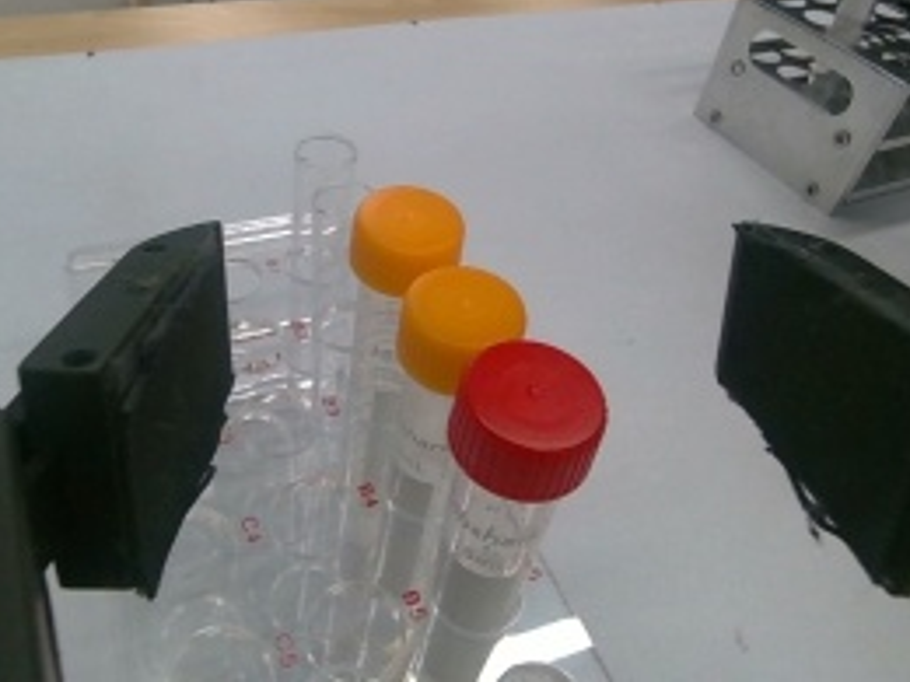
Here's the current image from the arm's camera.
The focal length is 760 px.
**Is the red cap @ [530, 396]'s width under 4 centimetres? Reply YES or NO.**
YES.

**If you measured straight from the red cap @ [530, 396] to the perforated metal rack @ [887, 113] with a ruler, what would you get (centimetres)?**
31.8 centimetres.

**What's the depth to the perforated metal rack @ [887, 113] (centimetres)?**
33.6 centimetres.

